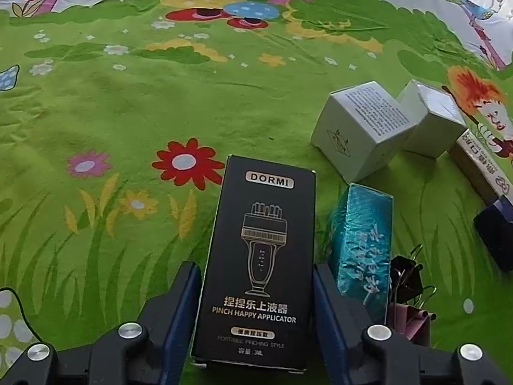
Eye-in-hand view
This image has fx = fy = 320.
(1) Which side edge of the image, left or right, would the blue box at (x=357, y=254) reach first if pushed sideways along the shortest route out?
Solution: right
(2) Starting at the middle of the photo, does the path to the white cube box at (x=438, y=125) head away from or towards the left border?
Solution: away from
